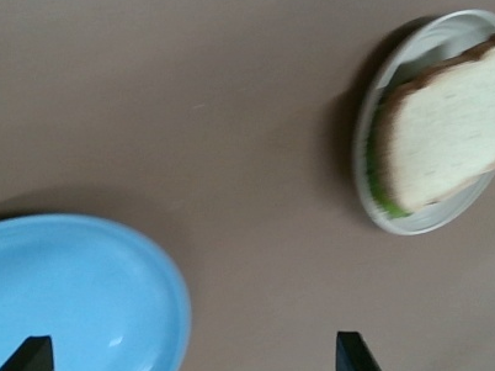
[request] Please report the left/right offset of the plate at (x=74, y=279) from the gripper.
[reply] Estimate: 8.7 centimeters to the left.
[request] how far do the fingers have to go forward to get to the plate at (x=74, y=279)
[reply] I'd say 13.4 centimeters.
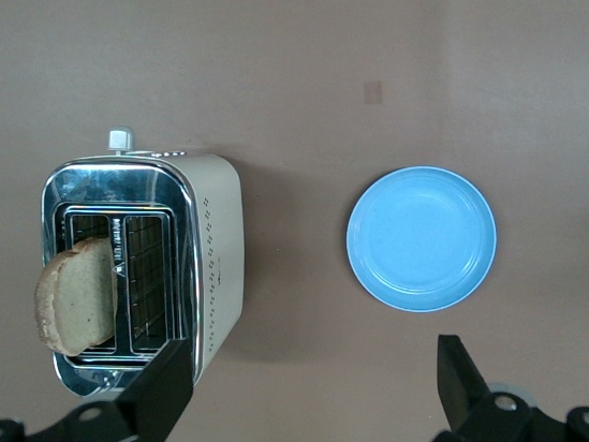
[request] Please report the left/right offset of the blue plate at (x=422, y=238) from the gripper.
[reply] Estimate: 11.6 centimeters to the right.
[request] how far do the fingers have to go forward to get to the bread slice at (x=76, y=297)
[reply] I'd say 21.0 centimeters.
